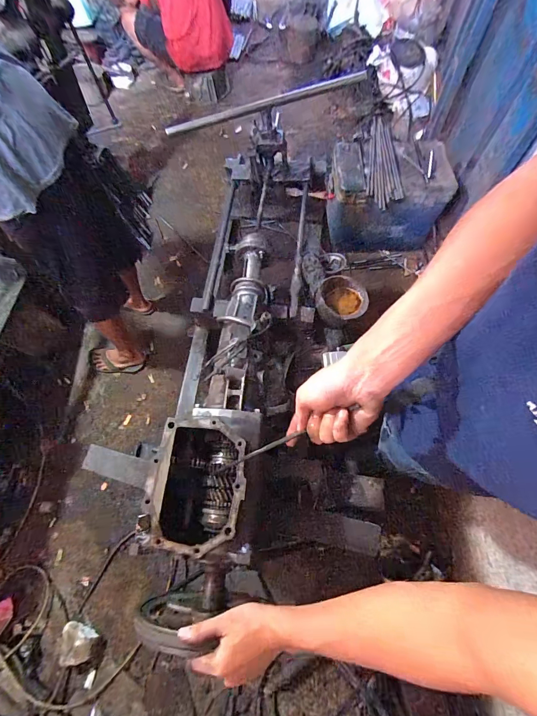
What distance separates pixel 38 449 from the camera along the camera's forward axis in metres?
1.331

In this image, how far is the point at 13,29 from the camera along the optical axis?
127.5cm

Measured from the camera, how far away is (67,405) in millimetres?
1418

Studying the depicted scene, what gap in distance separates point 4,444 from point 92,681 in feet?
2.832

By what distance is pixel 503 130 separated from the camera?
4.070ft

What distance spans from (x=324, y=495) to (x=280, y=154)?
1021 mm

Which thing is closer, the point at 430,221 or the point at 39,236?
the point at 39,236

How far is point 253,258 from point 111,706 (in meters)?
1.408

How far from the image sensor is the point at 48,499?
1278 mm

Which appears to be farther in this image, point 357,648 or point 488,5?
point 488,5

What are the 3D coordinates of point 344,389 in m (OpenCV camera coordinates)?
(0.079, 0.032, 0.342)

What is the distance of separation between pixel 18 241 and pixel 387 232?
62.25 inches

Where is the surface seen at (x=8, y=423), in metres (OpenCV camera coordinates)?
(-1.020, 0.257, 1.305)

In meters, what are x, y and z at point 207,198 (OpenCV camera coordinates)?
(-0.338, -0.881, 1.836)

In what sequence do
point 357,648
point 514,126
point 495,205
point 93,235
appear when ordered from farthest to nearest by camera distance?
point 93,235, point 514,126, point 357,648, point 495,205

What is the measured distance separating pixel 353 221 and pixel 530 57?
2.368 feet

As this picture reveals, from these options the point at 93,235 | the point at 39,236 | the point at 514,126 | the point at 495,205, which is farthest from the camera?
the point at 93,235

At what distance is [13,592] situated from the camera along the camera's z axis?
3.822 ft

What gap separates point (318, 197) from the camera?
3.189 feet

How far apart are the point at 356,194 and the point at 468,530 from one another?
1.336m

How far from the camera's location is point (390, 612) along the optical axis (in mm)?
349

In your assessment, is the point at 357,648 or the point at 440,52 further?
the point at 440,52

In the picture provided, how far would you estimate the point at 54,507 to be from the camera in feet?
4.186
